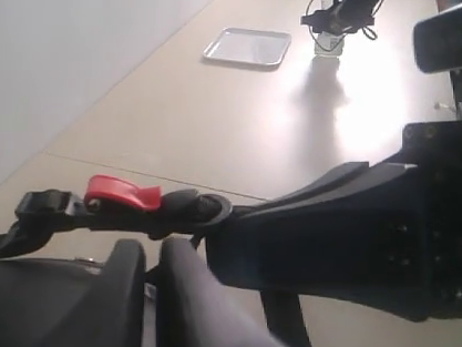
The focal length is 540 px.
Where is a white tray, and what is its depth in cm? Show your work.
Position in the image: (238, 46)
Edge pixels: (212, 43), (284, 51)
Size in the image = sqrt((284 - 212)^2 + (51 - 43)^2) = 72 px
Actual size ≈ 13.5 cm
Distance from the camera = focal length * actual size / size in the image = 540 * 13.5 / 72 = 101.2 cm
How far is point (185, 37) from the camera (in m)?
1.065
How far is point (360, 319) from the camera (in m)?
0.479
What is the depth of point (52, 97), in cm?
72.0
